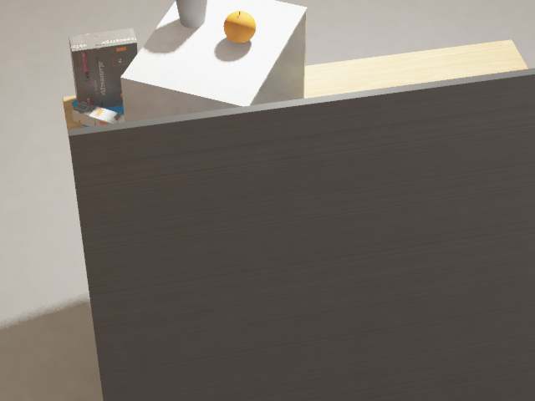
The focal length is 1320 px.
Q1. How far is point x=283, y=32 from where the picture was taken? Give it in feet.
A1. Approx. 10.6 feet

Q2. If I'm looking through this camera, how far away is the box at pixel x=101, y=65? Give it in feet.
A2. Approx. 11.1 feet

Q3. Find the distance between point x=90, y=81 and the camera. Give it in feet.
A3. Approx. 11.2 feet

Q4. How far is point x=160, y=139 from where the picture was taken? Give it in feet.
A4. Approx. 8.8 feet

Q5. how much further is point x=58, y=71 than point x=273, y=39 from the cam
Give it in feet.
A5. Approx. 5.2 feet

Q6. What depth does the camera see point x=150, y=9 at? Give it in feet.
A6. Approx. 16.6 feet

Q7. Find the distance between point x=150, y=9 and the box at pixel x=101, y=65. Give it in feet.
A7. Approx. 5.6 feet

